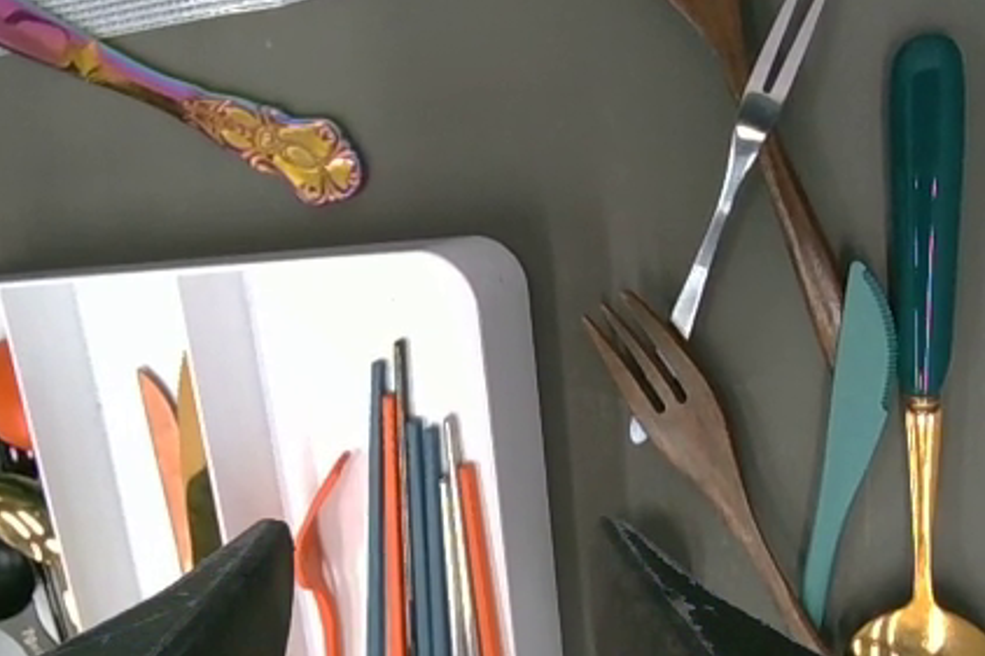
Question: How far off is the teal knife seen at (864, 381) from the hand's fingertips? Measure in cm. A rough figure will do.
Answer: 13

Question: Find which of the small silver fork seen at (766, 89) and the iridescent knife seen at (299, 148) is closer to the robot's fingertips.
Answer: small silver fork

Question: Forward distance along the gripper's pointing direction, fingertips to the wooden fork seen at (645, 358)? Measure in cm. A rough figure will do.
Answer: 9

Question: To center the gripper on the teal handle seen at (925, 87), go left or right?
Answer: right

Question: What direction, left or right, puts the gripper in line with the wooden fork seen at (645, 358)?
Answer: right

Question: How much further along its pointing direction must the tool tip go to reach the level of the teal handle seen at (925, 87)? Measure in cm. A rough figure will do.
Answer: 11

